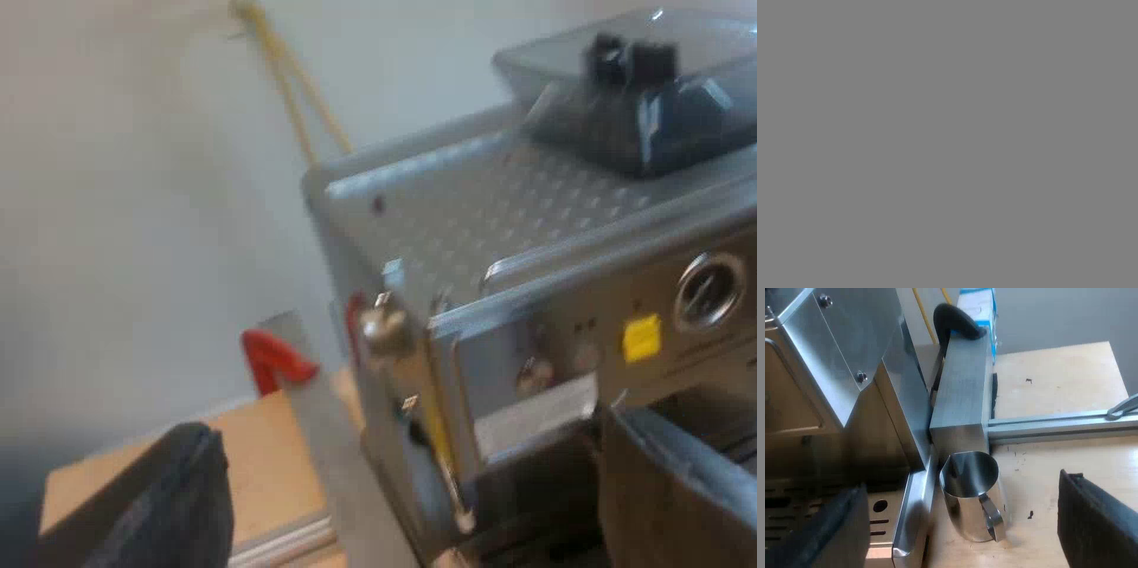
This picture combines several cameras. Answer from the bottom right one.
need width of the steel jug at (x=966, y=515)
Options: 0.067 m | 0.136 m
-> 0.067 m
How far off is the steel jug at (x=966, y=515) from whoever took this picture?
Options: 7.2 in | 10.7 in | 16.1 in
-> 16.1 in
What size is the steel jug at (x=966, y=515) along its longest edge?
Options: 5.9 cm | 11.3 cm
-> 11.3 cm
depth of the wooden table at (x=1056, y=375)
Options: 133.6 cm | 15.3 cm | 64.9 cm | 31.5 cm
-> 64.9 cm
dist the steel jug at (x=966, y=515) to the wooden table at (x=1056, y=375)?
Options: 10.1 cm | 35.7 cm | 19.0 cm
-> 35.7 cm
